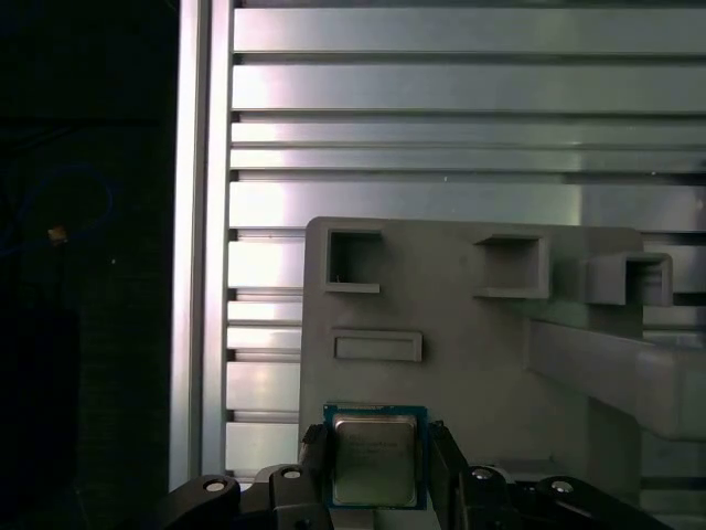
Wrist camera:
Q1. From this vantage point, how far off is the cpu at [376, 462]?
A1. 5.9 inches.

Q2. Kindly provide the distance between the point at [259, 180] and the cpu at [376, 462].
A2. 8.1 inches.

Q3. Would you say the point at [596, 137] sits under 19 inches away from the camera? True or false?
A3. True.

